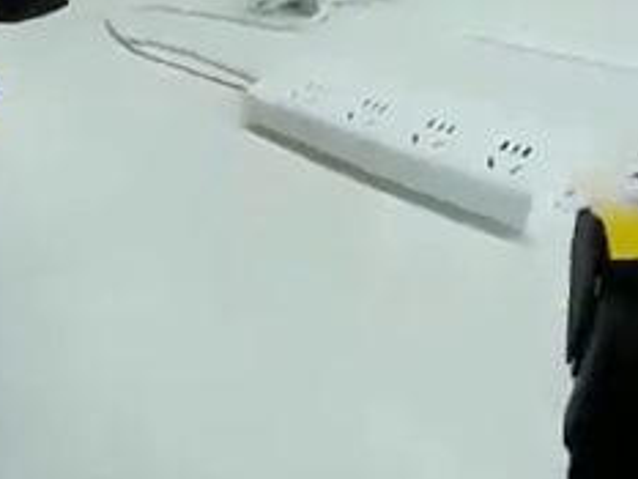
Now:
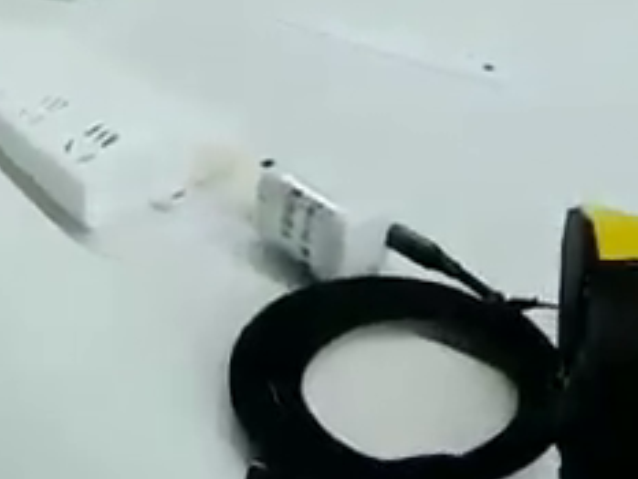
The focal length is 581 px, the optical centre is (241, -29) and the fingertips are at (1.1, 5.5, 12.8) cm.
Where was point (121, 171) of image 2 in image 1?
[542, 177]
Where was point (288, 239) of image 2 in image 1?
out of view
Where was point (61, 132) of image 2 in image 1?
[474, 151]
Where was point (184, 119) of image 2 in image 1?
[549, 131]
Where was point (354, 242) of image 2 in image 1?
out of view
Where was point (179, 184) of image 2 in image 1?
[565, 185]
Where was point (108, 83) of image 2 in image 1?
[465, 107]
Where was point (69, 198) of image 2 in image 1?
[504, 209]
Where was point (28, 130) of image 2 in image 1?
[432, 153]
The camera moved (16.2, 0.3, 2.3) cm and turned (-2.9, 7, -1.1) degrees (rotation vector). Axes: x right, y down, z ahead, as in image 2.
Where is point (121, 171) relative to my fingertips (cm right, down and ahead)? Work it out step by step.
Same point in image 1: (542, 177)
Lens distortion: too large to triangulate
Depth ≈ 23.4 cm
Right of the camera ≈ -5.1 cm
Down from the camera ≈ 8.5 cm
From the fingertips = (right, down, depth) − fingertips = (-5.1, 8.5, 23.4) − (1.1, 5.5, 12.8) = (-6.2, 3.0, 10.6) cm
Between the fingers? no
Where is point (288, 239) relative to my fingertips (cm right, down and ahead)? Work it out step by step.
Same point in image 1: out of view, so can't triangulate
Depth ≈ 20.2 cm
Right of the camera ≈ 1.8 cm
Down from the camera ≈ 10.1 cm
From the fingertips = (right, down, depth) − fingertips = (1.8, 10.1, 20.2) − (1.1, 5.5, 12.8) = (0.7, 4.6, 7.4) cm
Between the fingers? no
